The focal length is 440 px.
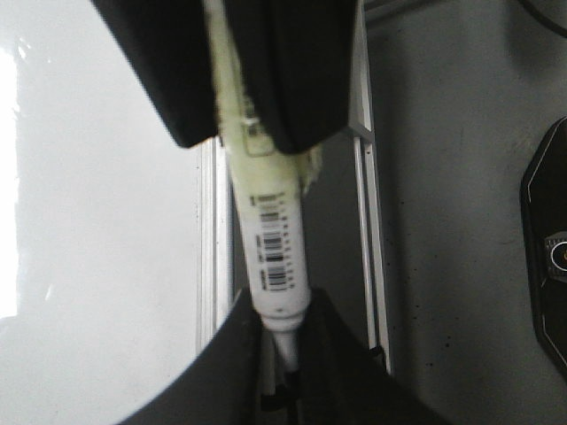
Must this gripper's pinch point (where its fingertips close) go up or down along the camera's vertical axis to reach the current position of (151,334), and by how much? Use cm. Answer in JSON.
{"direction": "down", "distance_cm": 4.2}

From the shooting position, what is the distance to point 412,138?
108.0cm

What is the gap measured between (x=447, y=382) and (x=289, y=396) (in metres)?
0.984

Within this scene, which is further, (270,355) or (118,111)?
(118,111)

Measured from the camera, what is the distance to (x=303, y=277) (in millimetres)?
99

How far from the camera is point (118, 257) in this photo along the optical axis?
0.799ft

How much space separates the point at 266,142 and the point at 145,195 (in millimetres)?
187

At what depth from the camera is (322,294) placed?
0.354ft

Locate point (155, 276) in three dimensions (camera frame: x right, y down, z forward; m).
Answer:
(-0.072, 0.046, 0.244)

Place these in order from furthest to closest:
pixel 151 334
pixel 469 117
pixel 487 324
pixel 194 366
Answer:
pixel 469 117, pixel 487 324, pixel 151 334, pixel 194 366

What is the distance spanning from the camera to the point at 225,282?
24.5 cm

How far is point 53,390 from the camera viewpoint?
0.741 ft

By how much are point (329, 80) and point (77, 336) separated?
212 mm

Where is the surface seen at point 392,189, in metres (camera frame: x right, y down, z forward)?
(0.270, -0.014, 1.085)

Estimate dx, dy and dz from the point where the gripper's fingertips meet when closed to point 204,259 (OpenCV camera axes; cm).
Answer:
(-4.5, 0.4, 13.2)

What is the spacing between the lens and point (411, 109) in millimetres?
1095

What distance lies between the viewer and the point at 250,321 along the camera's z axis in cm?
9.2

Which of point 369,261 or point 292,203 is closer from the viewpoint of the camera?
point 292,203

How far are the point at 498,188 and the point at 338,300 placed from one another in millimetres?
606

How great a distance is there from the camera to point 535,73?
96.3 cm

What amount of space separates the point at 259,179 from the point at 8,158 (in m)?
0.219

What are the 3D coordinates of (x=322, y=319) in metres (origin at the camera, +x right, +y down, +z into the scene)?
(0.008, 0.027, 0.094)

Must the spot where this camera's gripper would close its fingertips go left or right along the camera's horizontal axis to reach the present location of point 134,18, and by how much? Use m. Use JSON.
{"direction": "left", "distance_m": 0.029}

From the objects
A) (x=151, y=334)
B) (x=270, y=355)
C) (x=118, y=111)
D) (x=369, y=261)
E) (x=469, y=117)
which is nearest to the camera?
(x=270, y=355)

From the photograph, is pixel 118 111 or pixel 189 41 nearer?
pixel 189 41

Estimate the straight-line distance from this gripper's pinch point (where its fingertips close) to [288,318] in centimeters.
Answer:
1.6

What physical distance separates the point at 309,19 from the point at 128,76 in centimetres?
21.9
